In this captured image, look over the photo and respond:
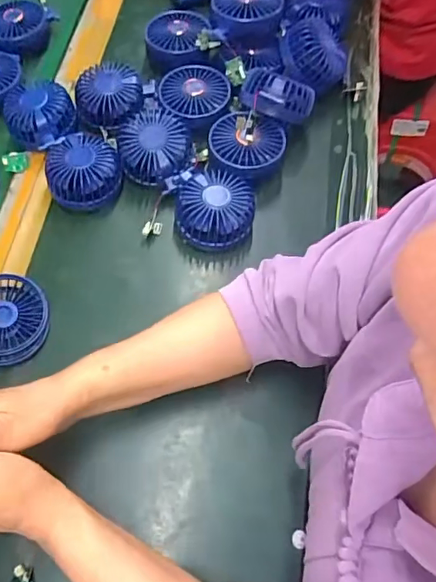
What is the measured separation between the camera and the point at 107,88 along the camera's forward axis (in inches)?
23.54

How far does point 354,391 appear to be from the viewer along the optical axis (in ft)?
1.067

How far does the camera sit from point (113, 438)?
0.453m

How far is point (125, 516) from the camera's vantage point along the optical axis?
419mm

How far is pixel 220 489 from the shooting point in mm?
437

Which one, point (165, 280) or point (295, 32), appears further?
point (295, 32)

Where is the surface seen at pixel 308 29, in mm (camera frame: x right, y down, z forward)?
(105, -314, 639)

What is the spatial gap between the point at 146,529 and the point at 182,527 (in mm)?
31

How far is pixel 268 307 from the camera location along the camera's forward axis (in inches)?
16.50

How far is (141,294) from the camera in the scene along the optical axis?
543 millimetres

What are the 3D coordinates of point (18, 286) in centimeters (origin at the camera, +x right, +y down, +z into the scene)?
(-21.3, -0.3, 50.1)

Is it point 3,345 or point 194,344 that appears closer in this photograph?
point 194,344

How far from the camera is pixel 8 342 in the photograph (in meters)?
0.477

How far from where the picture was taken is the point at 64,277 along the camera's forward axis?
525mm

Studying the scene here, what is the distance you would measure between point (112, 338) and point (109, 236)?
121mm

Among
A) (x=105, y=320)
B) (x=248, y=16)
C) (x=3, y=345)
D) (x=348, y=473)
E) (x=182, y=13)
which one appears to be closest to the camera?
(x=348, y=473)

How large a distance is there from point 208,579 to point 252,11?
1.997 ft

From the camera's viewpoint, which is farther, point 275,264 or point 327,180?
point 327,180

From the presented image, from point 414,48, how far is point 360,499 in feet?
2.699

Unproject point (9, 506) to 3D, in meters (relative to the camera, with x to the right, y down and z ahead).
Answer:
(-0.138, 0.143, 0.303)

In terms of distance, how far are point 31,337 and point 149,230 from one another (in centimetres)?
17.4

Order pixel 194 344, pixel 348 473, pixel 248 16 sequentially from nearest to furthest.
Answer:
pixel 348 473 < pixel 194 344 < pixel 248 16

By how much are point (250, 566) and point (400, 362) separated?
23.5 cm
